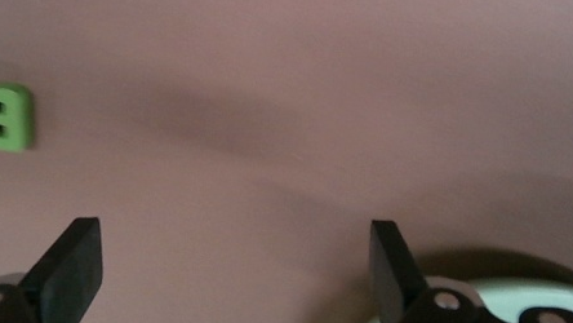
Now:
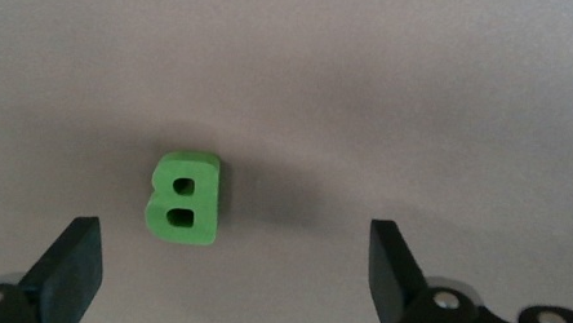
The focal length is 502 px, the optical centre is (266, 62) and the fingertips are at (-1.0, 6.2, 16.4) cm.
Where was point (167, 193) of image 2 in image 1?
out of view
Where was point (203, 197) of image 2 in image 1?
[12, 117]
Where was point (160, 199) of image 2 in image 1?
out of view
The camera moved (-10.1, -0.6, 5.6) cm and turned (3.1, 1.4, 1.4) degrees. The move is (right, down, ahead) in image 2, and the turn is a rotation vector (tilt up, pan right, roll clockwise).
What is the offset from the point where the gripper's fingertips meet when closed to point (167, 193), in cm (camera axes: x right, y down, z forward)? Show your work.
Match in image 1: out of view, so can't triangulate
Depth ~ 16.9 cm
Right of the camera = (x - centre x) * depth / focal length = (167 - 266) * 16.9 / 502 = -3.3 cm
Down from the camera = (y - centre y) * depth / focal length = (193 - 62) * 16.9 / 502 = 4.4 cm
From the fingertips = (right, down, depth) - fingertips = (-3.3, 4.4, 16.9) - (-1.0, 6.2, 16.4) = (-2.3, -1.8, 0.5) cm
Between the fingers? no
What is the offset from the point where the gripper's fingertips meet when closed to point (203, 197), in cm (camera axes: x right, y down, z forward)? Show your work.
Match in image 1: (12, 117)
Lens distortion: small
With the camera's turn undone = (12, 117) rotated by (-3.1, -1.4, -1.4) degrees = (-4, 152)
Shift in x = -4 - 203 = -207 px
Pixels from centre = -4 - 266 = -270 px
Depth = (focal length * move right - pixels from centre * move ahead) / shift = (502 * (-10.1) - (-270) * 5.6) / (-207) = (-5070.2 - (-1512)) / (-207) = -3558.2 / (-207) = 17.2 cm
Right of the camera = (x - centre x) * depth / focal length = (203 - 266) * 17.2 / 502 = -2.2 cm
Down from the camera = (y - centre y) * depth / focal length = (197 - 62) * 17.2 / 502 = 4.6 cm
From the fingertips = (right, down, depth) - fingertips = (-2.2, 4.6, 17.2) - (-1.0, 6.2, 16.4) = (-1.2, -1.6, 0.8) cm
Between the fingers? maybe
